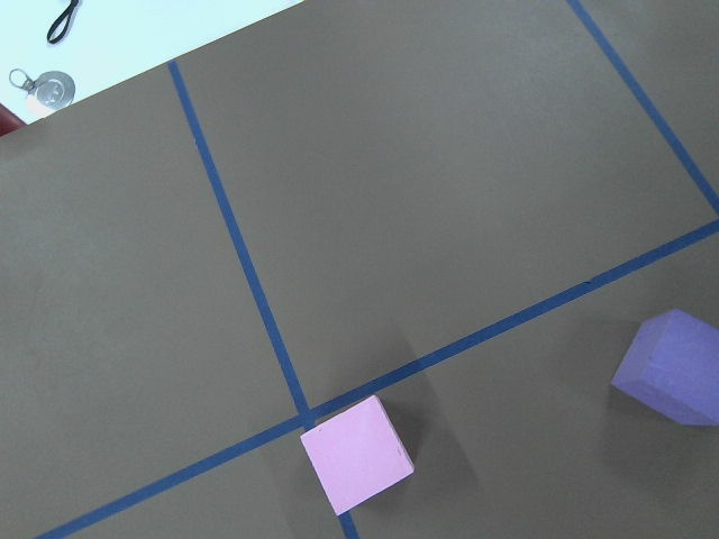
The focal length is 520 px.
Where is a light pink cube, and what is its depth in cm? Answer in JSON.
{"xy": [355, 449], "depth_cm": 37.6}
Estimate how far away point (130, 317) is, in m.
0.485
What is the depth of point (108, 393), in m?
0.468
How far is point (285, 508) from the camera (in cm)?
42.9
